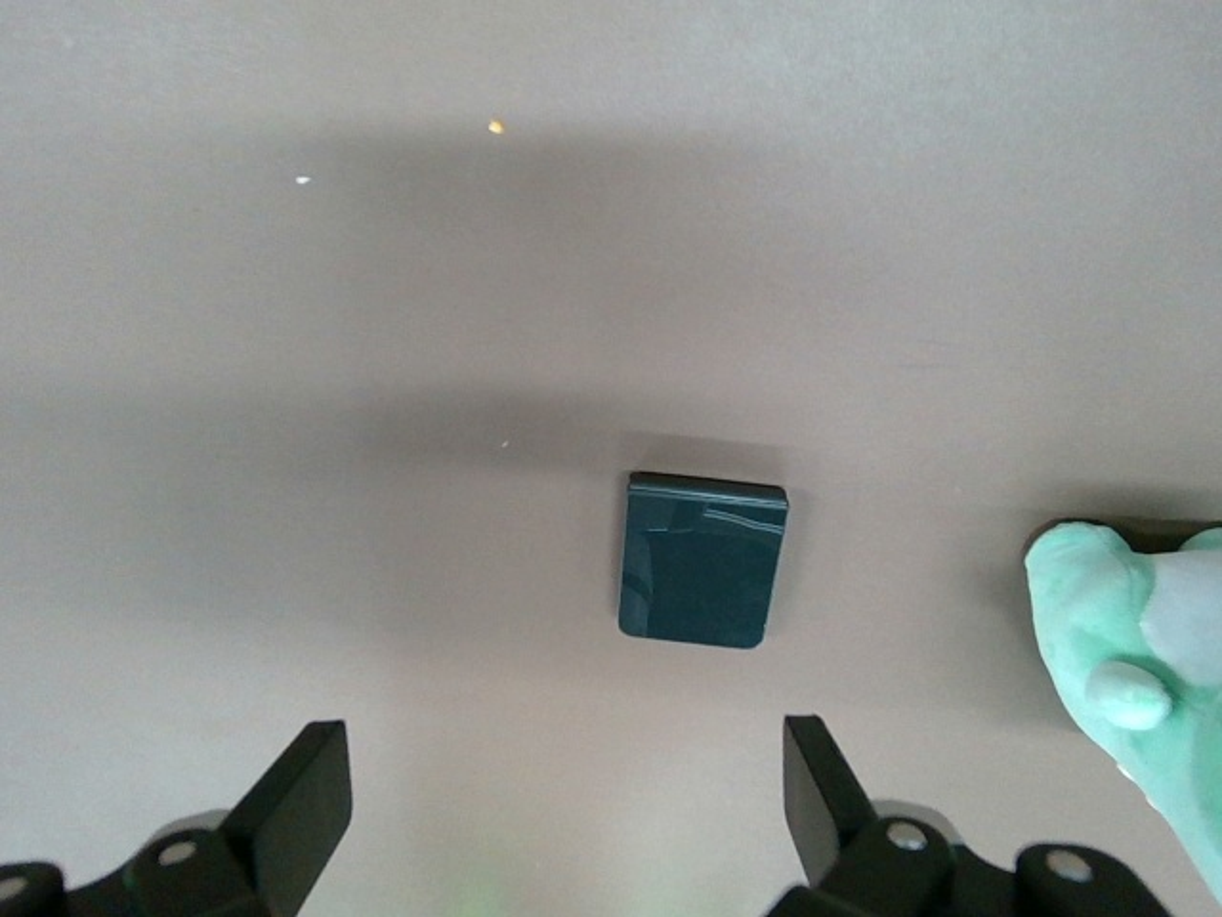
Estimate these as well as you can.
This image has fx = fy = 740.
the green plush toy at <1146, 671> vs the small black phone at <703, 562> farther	The small black phone
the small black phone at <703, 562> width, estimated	3 inches
